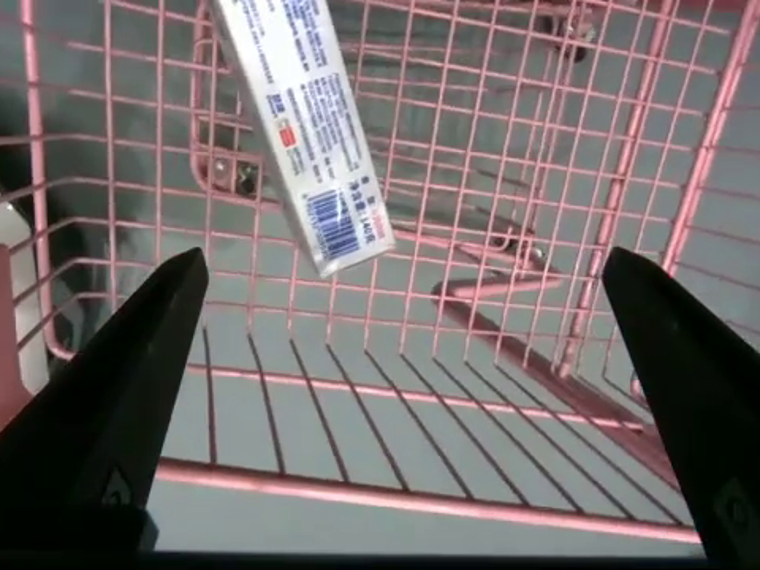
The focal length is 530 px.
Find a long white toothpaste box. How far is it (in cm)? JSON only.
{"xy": [277, 32], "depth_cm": 21.2}
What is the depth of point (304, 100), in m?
0.22
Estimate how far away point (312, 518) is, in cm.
112.3
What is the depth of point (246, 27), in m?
0.21
